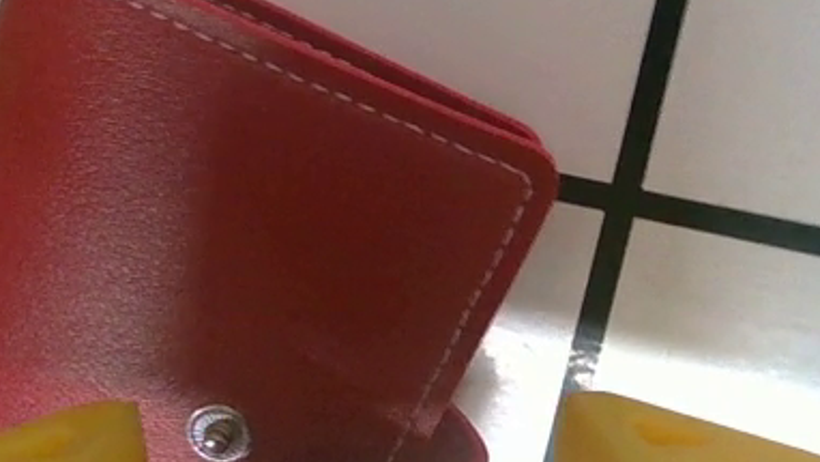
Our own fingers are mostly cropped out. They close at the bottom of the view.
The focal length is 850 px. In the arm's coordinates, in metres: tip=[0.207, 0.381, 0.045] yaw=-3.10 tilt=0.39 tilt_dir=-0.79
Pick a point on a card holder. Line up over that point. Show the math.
Card holder: at (226, 254)
Spot straight below the gripper: (375, 390)
Gap right in the picture ≈ -0.017 m
Gap up in the picture ≈ 0.018 m
Picture right, in the arm's axes = (cos(yaw), sin(yaw)) = (cos(-3.10), sin(-3.10)) = (-0.999, -0.042)
Picture up, in the arm's axes = (-sin(yaw), cos(yaw)) = (0.042, -0.999)
Move = gap right × picture right + gap up × picture up = -0.017 × (-0.999, -0.042) + 0.018 × (0.042, -0.999) = (0.018, -0.017) m
Goal = tip + move = (0.207, 0.381) + (0.018, -0.017) = (0.225, 0.364) m
Distance to move = √(0.018² + (-0.017)²) = 0.025 m
Already lined up (within 0.02 m)? 0.025 ≥ 0.02, so no
